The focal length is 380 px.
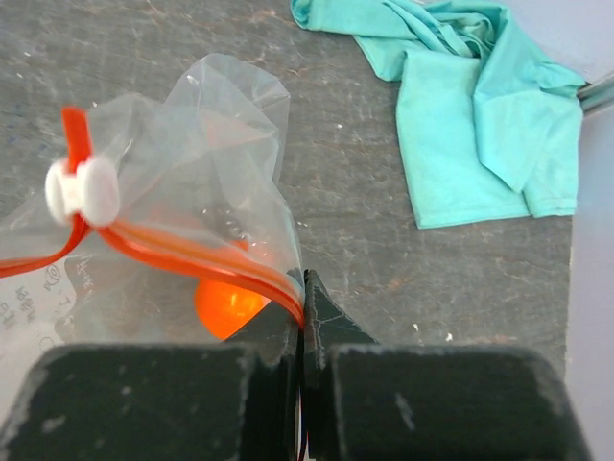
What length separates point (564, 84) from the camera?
0.560 meters

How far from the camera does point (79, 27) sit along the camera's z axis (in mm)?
391

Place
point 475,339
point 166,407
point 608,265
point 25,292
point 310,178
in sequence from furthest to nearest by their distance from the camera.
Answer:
point 608,265, point 475,339, point 310,178, point 25,292, point 166,407

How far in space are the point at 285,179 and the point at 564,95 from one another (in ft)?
1.552

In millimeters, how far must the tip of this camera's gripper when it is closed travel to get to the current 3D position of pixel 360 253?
296

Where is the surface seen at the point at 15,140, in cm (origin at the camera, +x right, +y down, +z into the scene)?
(-28.1, -8.8, 35.8)

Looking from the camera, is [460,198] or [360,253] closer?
[360,253]

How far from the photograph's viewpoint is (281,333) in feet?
0.277

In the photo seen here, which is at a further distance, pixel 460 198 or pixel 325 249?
pixel 460 198

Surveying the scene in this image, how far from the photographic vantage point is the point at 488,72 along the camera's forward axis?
0.485 metres

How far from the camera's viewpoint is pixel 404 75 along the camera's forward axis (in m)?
0.453

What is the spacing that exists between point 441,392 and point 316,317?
2.54 inches

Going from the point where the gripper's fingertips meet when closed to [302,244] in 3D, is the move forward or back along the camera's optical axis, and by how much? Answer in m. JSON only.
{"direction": "forward", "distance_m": 0.271}

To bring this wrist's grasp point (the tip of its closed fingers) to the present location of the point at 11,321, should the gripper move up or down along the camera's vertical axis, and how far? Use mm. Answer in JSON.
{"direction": "down", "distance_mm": 64}

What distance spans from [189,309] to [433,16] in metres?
0.481

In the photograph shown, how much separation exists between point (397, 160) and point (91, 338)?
388 mm

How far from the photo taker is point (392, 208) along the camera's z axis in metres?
0.459

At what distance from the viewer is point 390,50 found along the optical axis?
481 millimetres

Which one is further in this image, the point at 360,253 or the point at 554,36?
the point at 554,36

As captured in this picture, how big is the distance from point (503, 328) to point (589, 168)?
0.299m

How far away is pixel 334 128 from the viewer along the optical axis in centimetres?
45.3

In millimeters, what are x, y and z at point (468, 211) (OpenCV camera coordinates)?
(209, -26, 483)

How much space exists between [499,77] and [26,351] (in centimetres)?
62.1

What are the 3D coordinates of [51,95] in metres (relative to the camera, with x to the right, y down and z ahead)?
(-0.257, -0.137, 0.373)

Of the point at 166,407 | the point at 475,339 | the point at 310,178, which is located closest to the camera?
the point at 166,407

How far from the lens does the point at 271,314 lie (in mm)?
98

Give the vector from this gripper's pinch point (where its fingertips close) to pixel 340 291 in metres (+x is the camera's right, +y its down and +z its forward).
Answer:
(0.039, 0.051, 0.275)
